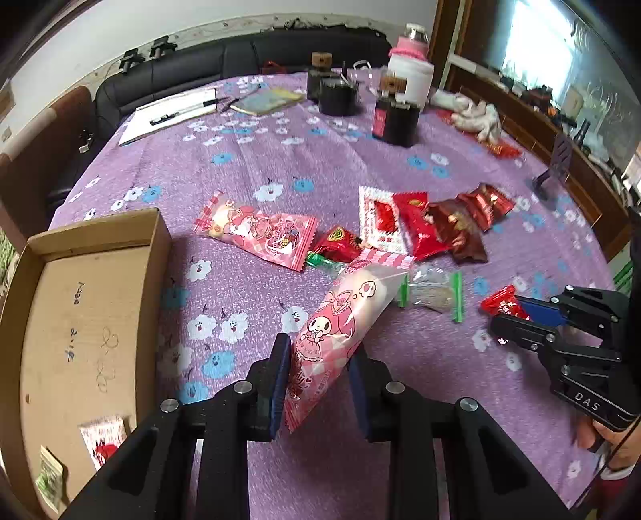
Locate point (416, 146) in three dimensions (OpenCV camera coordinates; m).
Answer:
(0.133, -0.172, 0.275)

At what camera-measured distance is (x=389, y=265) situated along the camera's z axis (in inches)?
4.58

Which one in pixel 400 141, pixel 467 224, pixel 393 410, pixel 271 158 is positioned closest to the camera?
pixel 393 410

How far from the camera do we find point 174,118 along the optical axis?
31.3cm

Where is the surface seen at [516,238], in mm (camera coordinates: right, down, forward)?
(229, -43, 211)

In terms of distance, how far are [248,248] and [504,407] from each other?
0.227 meters

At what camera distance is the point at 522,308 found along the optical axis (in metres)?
0.135

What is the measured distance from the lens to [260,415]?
0.068 meters

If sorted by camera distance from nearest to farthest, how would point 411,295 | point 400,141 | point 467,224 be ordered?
1. point 411,295
2. point 467,224
3. point 400,141

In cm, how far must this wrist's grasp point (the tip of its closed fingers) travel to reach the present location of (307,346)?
2.6

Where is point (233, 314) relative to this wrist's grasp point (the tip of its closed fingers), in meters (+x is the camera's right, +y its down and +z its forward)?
(-0.054, -0.009, 0.023)

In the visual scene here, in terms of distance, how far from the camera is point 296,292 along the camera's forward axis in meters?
0.165

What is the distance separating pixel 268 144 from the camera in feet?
0.845

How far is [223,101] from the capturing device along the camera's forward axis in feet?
1.133

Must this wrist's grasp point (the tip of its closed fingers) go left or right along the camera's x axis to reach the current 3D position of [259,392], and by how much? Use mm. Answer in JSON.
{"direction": "left", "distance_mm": 19}

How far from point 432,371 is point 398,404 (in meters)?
0.090

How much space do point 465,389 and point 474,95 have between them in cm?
139.7

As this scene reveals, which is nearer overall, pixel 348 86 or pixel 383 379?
pixel 383 379

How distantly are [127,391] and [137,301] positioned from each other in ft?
0.224

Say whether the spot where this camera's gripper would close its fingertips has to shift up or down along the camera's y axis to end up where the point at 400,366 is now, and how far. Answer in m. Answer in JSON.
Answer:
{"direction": "down", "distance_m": 0.022}

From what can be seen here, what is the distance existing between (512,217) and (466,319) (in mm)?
184

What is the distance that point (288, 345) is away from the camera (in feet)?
0.353

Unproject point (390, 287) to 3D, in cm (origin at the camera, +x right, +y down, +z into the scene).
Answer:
(3.4, 0.5, 10.9)

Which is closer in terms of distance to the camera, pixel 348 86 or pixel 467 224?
pixel 467 224

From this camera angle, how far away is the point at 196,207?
0.662ft

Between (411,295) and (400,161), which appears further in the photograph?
(400,161)

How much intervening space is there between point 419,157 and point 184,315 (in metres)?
0.302
